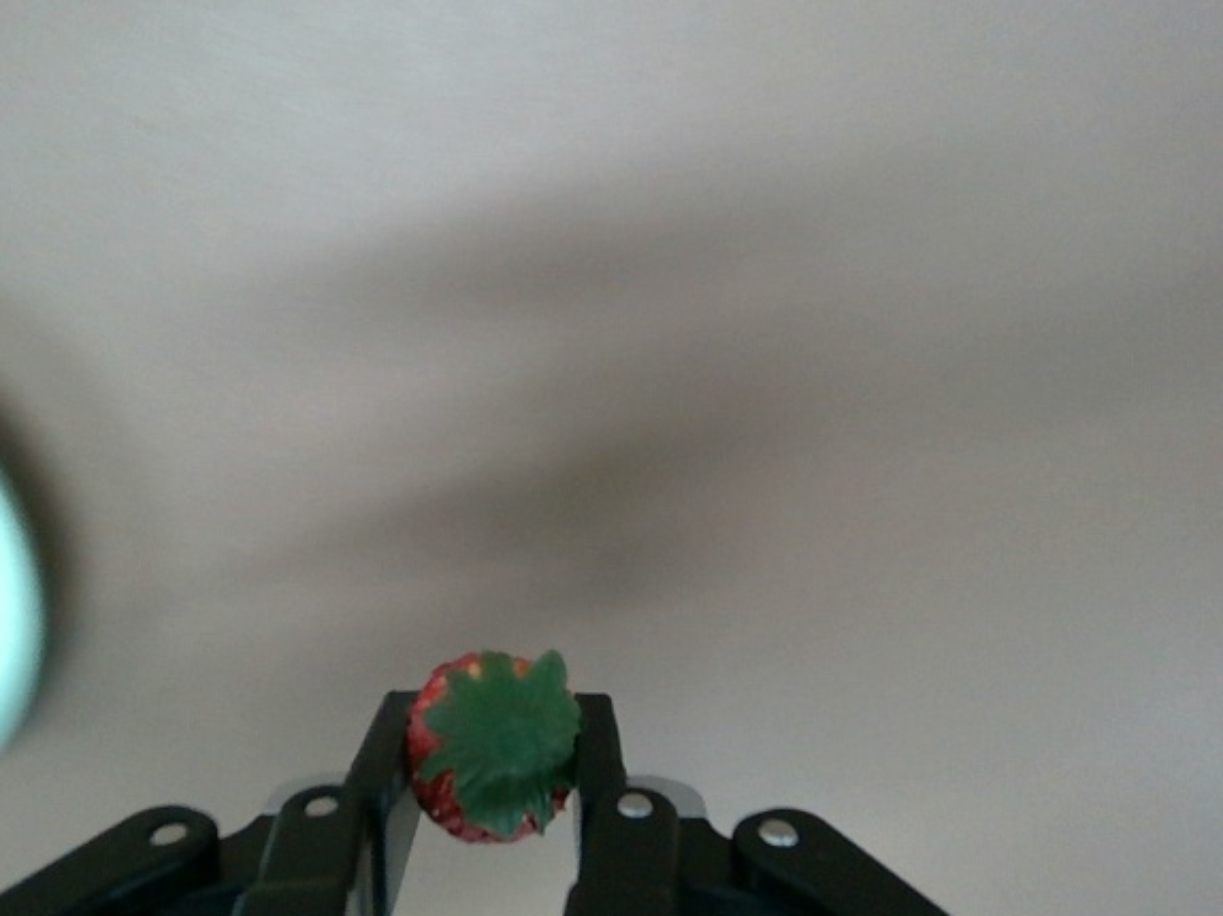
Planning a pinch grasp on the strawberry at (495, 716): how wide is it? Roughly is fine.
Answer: 0.03 metres
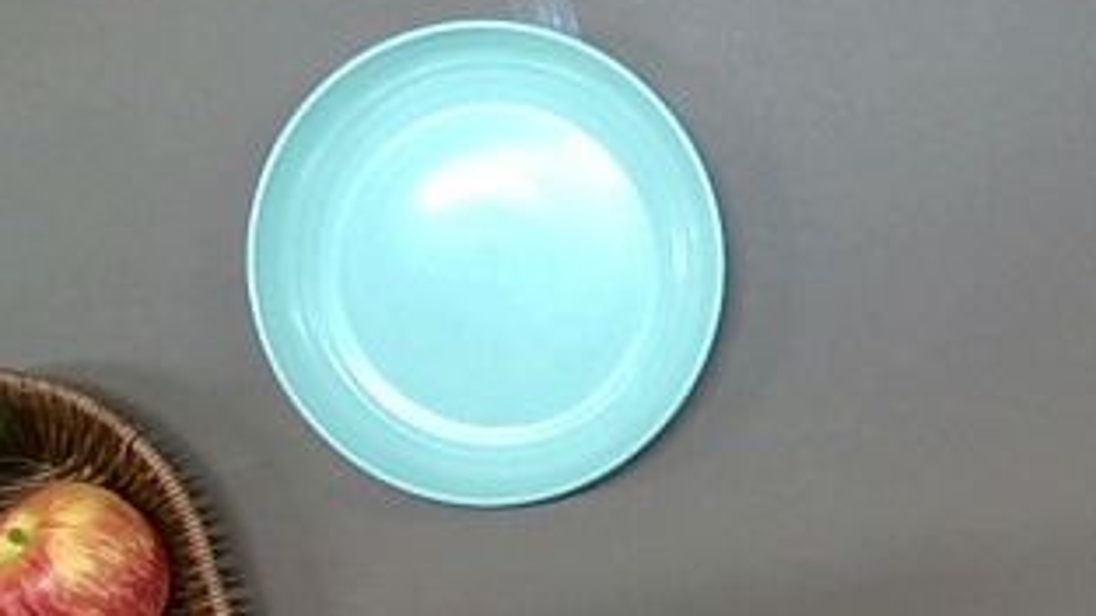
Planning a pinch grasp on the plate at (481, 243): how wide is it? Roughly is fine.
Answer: 0.20 metres
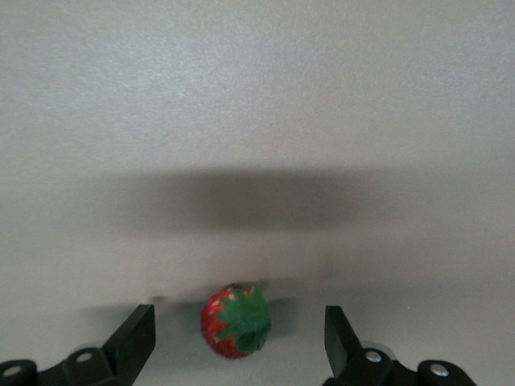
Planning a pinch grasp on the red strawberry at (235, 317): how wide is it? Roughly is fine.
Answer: 0.03 metres
